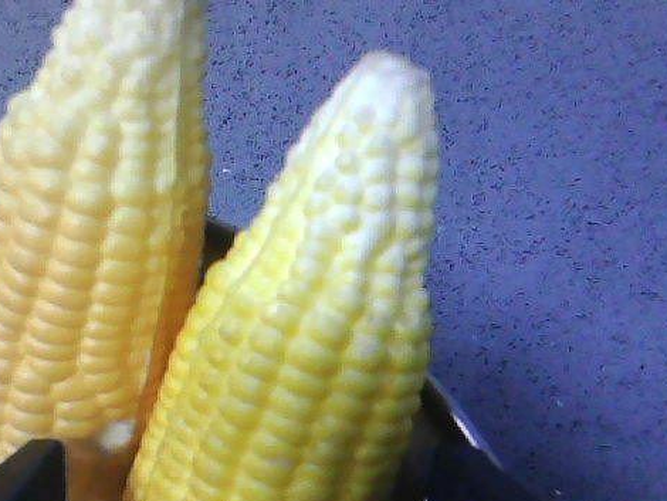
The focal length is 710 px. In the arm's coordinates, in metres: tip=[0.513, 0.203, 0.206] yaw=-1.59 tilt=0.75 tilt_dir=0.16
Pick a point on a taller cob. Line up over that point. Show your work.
Taller cob: pixel (84, 271)
Going straight down, the gripper lands at: (251, 492)
Offset right in the image ≈ -0.024 m
Offset up in the image ≈ 0.032 m
Image right, in the arm's axes = (cos(yaw), sin(yaw)) = (cos(-1.59), sin(-1.59)) = (-0.019, -1.000)
Image up, in the arm's axes = (-sin(yaw), cos(yaw)) = (1.000, -0.019)
Move = offset right × image right + offset up × image up = -0.024 × (-0.019, -1.000) + 0.032 × (1.000, -0.019) = (0.032, 0.023) m
Target = tip + move = (0.513, 0.203) + (0.032, 0.023) = (0.545, 0.226) m
Length of the move = √(0.032² + 0.023²) = 0.039 m
Lined up already (within 0.02 m)? 0.039 ≥ 0.02, so no
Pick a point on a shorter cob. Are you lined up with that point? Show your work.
Shorter cob: pixel (290, 412)
Going straight down, the gripper lands at: (251, 492)
Offset right in the image ≈ 0.008 m
Offset up in the image ≈ 0.009 m
Image right, in the arm's axes = (cos(yaw), sin(yaw)) = (cos(-1.59), sin(-1.59)) = (-0.019, -1.000)
Image up, in the arm's axes = (-sin(yaw), cos(yaw)) = (1.000, -0.019)
Move = offset right × image right + offset up × image up = 0.008 × (-0.019, -1.000) + 0.009 × (1.000, -0.019) = (0.009, -0.008) m
Target = tip + move = (0.513, 0.203) + (0.009, -0.008) = (0.522, 0.195) m
Length of the move = √(0.009² + (-0.008)²) = 0.012 m
Lined up (within 0.02 m)? 0.012 < 0.02, so yes
